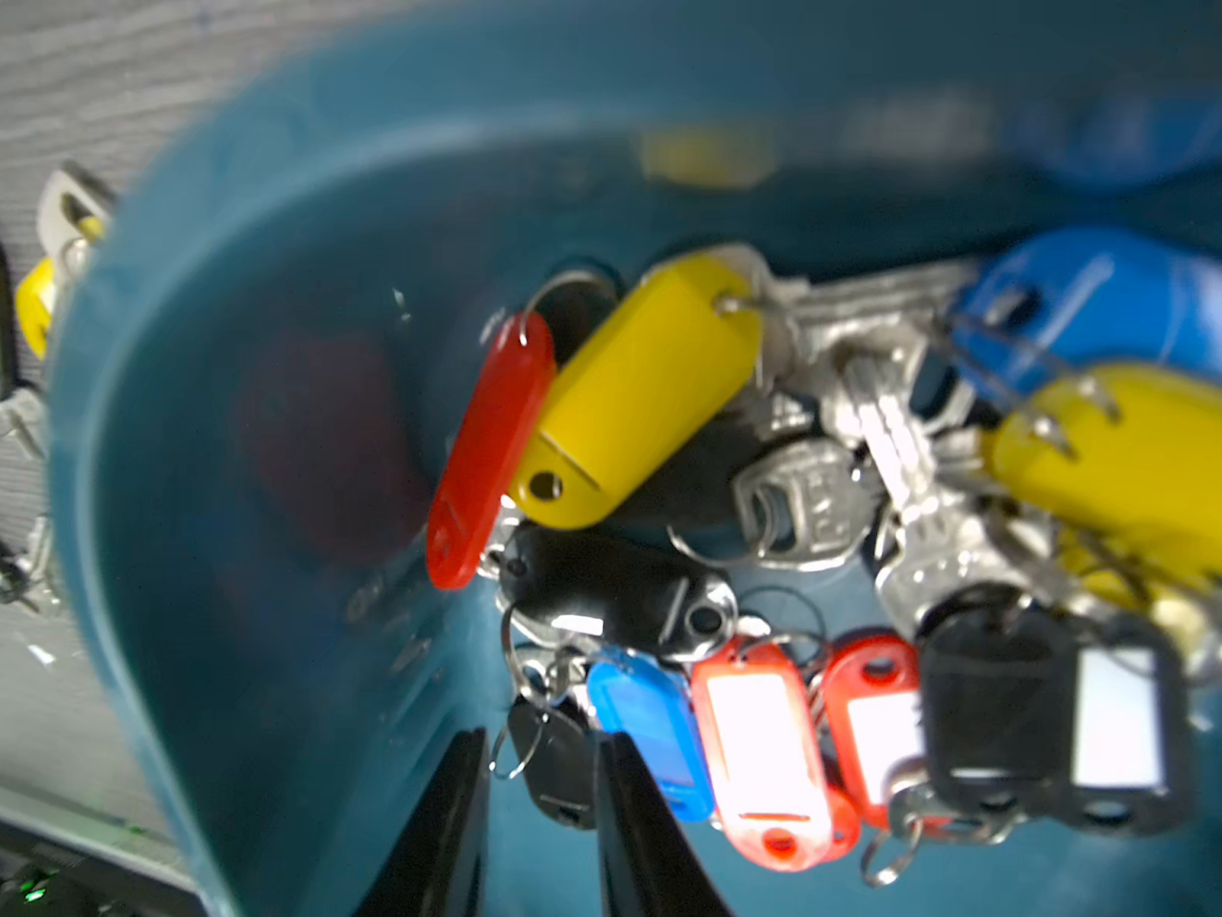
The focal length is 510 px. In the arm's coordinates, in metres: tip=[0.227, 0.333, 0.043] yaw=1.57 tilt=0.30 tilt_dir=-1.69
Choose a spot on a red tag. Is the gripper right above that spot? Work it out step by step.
Red tag: pixel (789, 819)
Where the gripper would land: (587, 666)
Gap right in the image ≈ 0.046 m
Gap up in the image ≈ -0.028 m
Image right, in the arm's axes = (cos(yaw), sin(yaw)) = (cos(1.57), sin(1.57)) = (0.001, 1.000)
Image up, in the arm's axes = (-sin(yaw), cos(yaw)) = (-1.000, 0.001)
Move = gap right · image right + gap up · image up = 0.046 · (0.001, 1.000) + (-0.028) · (-1.000, 0.001) = (0.028, 0.046) m
New position = tip + move = (0.227, 0.333) + (0.028, 0.046) = (0.255, 0.379) m
Distance to move = √(0.028² + 0.046²) = 0.054 m
Lined up (within 0.02 m)? 0.054 ≥ 0.02, so no
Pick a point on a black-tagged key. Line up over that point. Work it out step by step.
Black-tagged key: pixel (590, 584)
Where the gripper would land: (587, 666)
Gap right in the image ≈ 0.000 m
Gap up in the image ≈ 0.022 m
Image right, in the arm's axes = (cos(yaw), sin(yaw)) = (cos(1.57), sin(1.57)) = (0.001, 1.000)
Image up, in the arm's axes = (-sin(yaw), cos(yaw)) = (-1.000, 0.001)
Move = gap right · image right + gap up · image up = 0.000 · (0.001, 1.000) + 0.022 · (-1.000, 0.001) = (-0.022, 0.000) m
New position = tip + move = (0.227, 0.333) + (-0.022, 0.000) = (0.205, 0.333) m
Distance to move = √((-0.022)² + 0.000²) = 0.022 m
Lined up already (within 0.02 m)? 0.022 ≥ 0.02, so no
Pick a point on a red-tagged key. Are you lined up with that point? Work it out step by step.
Red-tagged key: pixel (519, 367)
Where the gripper would land: (587, 666)
Gap right in the image ≈ -0.009 m
Gap up in the image ≈ 0.065 m
Image right, in the arm's axes = (cos(yaw), sin(yaw)) = (cos(1.57), sin(1.57)) = (0.001, 1.000)
Image up, in the arm's axes = (-sin(yaw), cos(yaw)) = (-1.000, 0.001)
Move = gap right · image right + gap up · image up = -0.009 · (0.001, 1.000) + 0.065 · (-1.000, 0.001) = (-0.065, -0.009) m
New position = tip + move = (0.227, 0.333) + (-0.065, -0.009) = (0.162, 0.324) m
Distance to move = √((-0.065)² + (-0.009)²) = 0.066 m
Lined up (within 0.02 m)? 0.066 ≥ 0.02, so no
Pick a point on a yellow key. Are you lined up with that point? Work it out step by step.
Yellow key: pixel (667, 361)
Where the gripper would land: (587, 666)
Gap right in the image ≈ 0.013 m
Gap up in the image ≈ 0.068 m
Image right, in the arm's axes = (cos(yaw), sin(yaw)) = (cos(1.57), sin(1.57)) = (0.001, 1.000)
Image up, in the arm's axes = (-sin(yaw), cos(yaw)) = (-1.000, 0.001)
Move = gap right · image right + gap up · image up = 0.013 · (0.001, 1.000) + 0.068 · (-1.000, 0.001) = (-0.068, 0.013) m
New position = tip + move = (0.227, 0.333) + (-0.068, 0.013) = (0.159, 0.346) m
Distance to move = √((-0.068)² + 0.013²) = 0.069 m
Lined up (within 0.02 m)? 0.069 ≥ 0.02, so no
